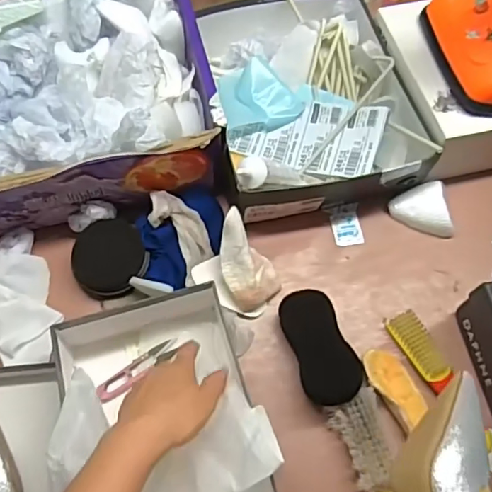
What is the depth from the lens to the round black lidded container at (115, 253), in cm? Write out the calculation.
Edge pixels: (109, 218), (109, 299)
Actual size across the line of sight ≈ 9.7 cm
Size in the image = 299 - 218 = 81 px
Focal length ≈ 540 px
Depth = focal length · actual size / size in the image = 540 · 9.7 / 81 = 64.7 cm
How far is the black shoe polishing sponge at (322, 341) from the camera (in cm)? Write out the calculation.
Edge pixels: (301, 290), (342, 404)
Actual size across the line of sight ≈ 13.5 cm
Size in the image = √((342 - 301)² + (404 - 290)²) = 121 px
Depth = focal length · actual size / size in the image = 540 · 13.5 / 121 = 60.2 cm
